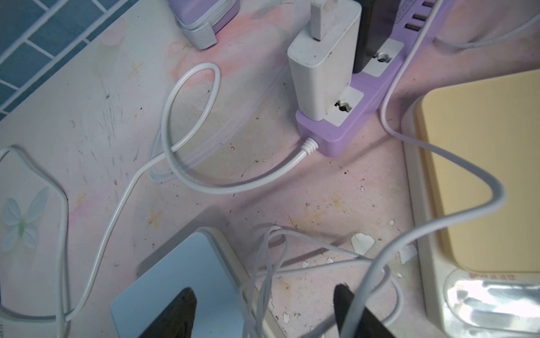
- nearer the camera, the spot at pixel (474,63) or the spot at pixel (142,233): spot at pixel (474,63)
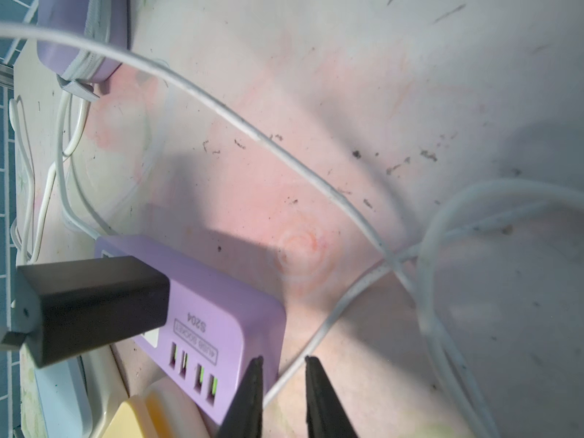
- nearer the camera, the black adapter at pixel (91,299) or the spot at pixel (234,158): black adapter at pixel (91,299)
